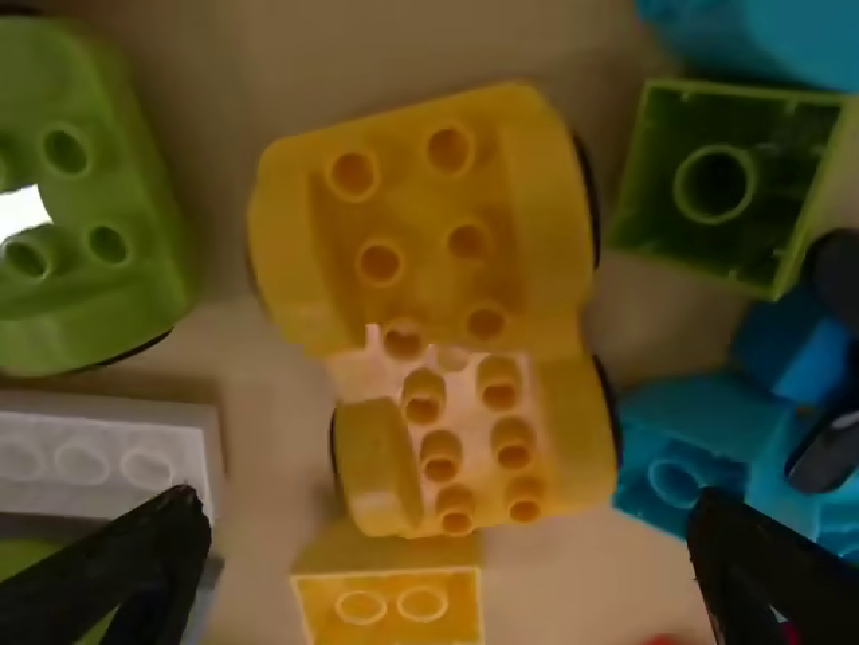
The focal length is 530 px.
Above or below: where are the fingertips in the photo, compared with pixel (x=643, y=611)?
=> above
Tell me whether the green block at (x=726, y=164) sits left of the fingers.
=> no
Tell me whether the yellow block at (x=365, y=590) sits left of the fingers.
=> yes
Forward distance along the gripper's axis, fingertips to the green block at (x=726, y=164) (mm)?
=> 28 mm
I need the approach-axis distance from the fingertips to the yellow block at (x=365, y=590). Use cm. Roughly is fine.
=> 2 cm
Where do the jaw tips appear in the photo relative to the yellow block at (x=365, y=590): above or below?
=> above
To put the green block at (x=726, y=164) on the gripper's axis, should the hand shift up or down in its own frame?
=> up
